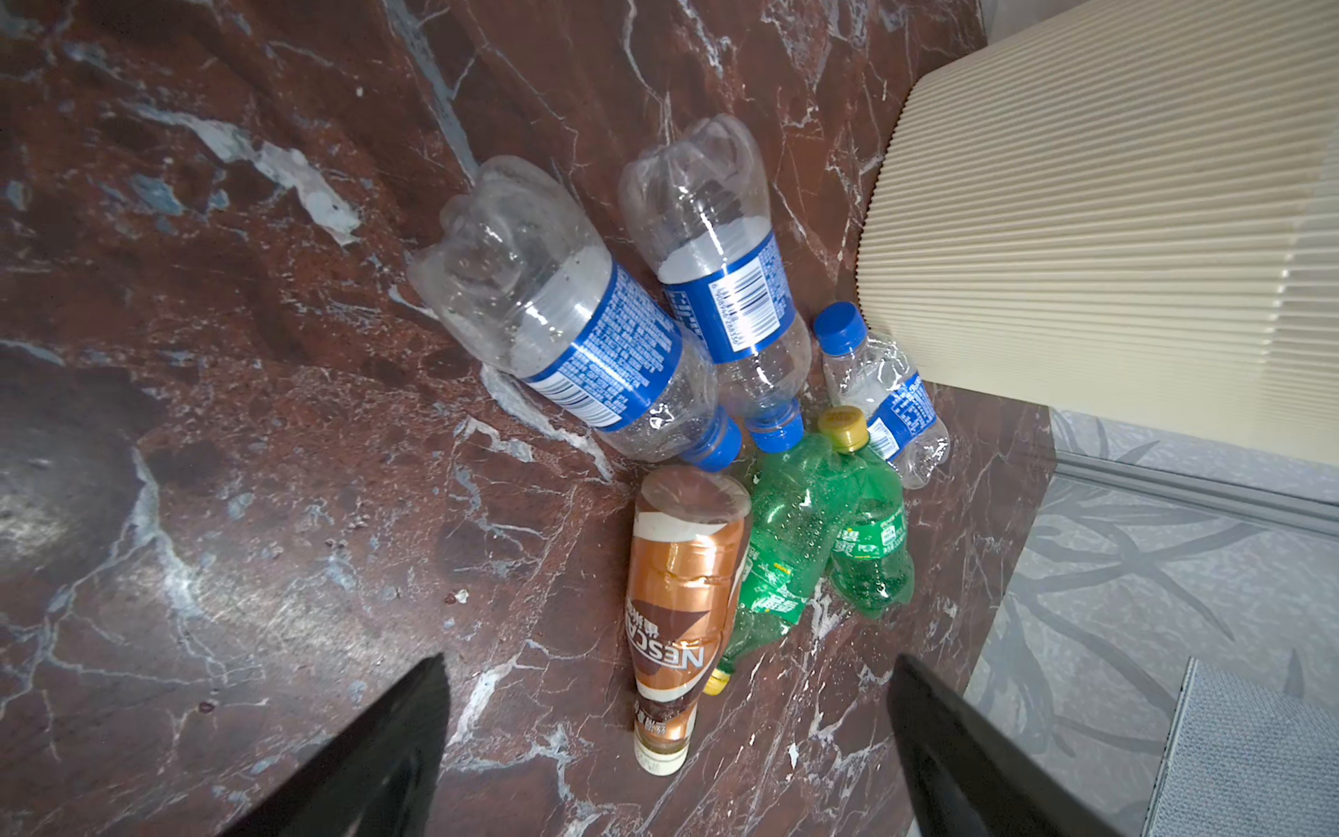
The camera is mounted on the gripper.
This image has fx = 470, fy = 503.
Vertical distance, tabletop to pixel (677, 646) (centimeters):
5.1
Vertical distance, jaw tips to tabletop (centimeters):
14.0
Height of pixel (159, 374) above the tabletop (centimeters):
0.0
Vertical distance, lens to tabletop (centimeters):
20.5
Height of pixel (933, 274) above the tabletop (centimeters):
5.7
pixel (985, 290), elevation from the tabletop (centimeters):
8.8
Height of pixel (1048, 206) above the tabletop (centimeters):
11.3
